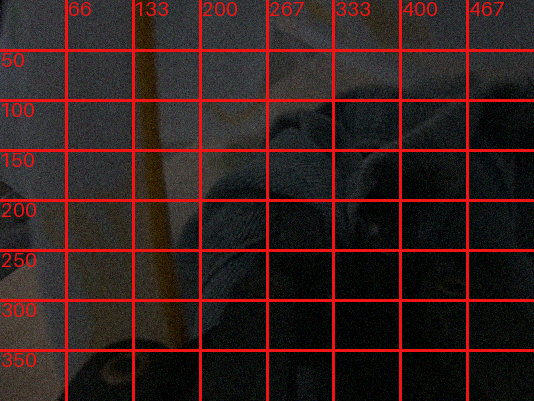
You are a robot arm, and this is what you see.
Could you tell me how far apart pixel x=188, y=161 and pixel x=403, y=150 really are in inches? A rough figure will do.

16

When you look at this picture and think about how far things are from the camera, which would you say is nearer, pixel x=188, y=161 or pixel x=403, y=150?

pixel x=403, y=150

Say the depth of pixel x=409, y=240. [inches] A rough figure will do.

3

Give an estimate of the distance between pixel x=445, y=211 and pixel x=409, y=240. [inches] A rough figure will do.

1

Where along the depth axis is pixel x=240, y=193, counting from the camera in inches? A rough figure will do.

4

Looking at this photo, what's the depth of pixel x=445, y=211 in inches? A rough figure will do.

4

